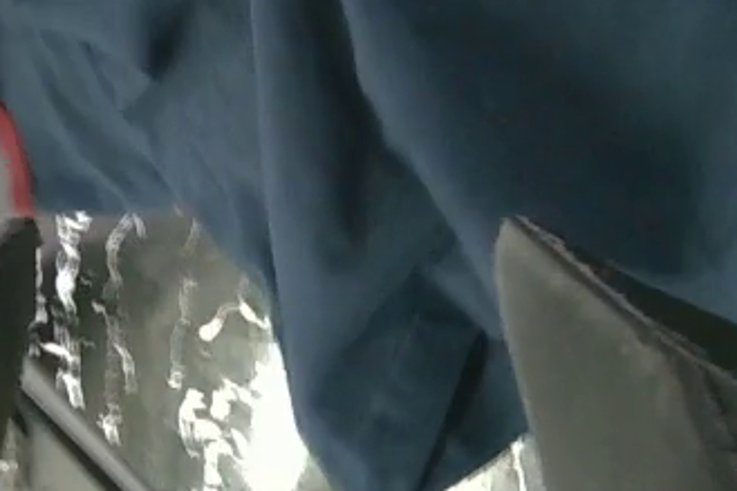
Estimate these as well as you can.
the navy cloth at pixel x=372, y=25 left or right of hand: right
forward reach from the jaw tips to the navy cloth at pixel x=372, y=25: 9.9 centimetres
